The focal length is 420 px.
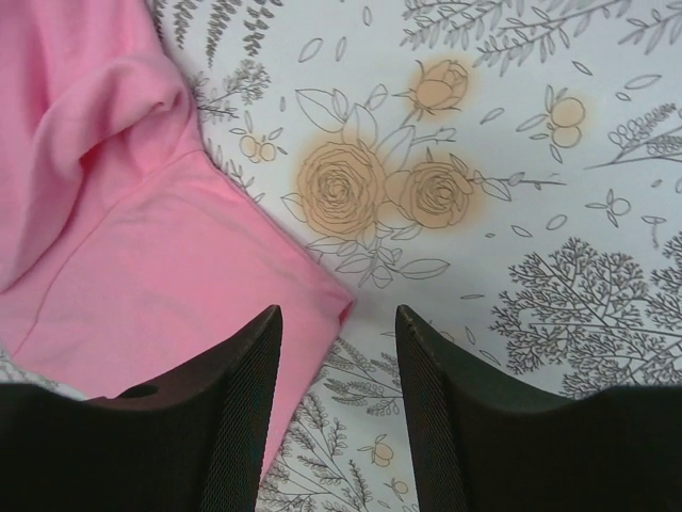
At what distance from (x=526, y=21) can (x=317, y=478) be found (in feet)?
0.74

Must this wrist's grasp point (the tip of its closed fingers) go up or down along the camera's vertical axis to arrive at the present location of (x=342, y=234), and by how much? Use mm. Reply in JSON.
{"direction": "up", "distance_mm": 31}

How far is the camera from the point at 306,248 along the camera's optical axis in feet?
0.63

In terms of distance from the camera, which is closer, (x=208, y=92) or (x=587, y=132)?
(x=587, y=132)

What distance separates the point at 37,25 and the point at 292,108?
149 mm

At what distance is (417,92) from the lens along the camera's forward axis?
0.516 feet

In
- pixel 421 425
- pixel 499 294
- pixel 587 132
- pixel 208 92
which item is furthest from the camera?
pixel 208 92

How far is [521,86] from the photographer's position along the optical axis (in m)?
0.14

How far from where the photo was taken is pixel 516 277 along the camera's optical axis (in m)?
0.16

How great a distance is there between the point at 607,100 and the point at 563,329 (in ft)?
0.27

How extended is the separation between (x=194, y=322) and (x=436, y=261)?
137 mm

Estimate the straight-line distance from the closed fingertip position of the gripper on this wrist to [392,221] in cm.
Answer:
4.8

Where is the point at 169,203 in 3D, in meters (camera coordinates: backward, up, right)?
(-0.214, 0.030, -0.088)

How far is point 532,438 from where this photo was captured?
0.05 metres

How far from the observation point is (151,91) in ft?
0.56

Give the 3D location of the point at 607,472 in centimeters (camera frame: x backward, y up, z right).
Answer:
(-3.5, -1.8, 2.3)

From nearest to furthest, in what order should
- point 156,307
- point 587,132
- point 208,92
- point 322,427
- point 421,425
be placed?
point 421,425, point 587,132, point 208,92, point 322,427, point 156,307

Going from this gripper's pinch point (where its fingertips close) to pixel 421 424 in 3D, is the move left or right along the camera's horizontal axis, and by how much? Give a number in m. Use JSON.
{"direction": "right", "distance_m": 0.020}

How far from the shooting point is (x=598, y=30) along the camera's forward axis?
0.13 meters

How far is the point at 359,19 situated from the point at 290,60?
0.03 meters

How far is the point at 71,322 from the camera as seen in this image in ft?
0.88

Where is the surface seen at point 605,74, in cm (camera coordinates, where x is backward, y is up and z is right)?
(-13.4, 6.0, 8.5)

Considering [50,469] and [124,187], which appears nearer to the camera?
[50,469]

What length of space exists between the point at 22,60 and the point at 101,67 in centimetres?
9.2

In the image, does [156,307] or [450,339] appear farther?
[156,307]

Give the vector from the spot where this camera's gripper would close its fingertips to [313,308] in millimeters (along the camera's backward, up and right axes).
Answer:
(-48, -3, -12)

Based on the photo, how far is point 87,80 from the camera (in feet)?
0.54
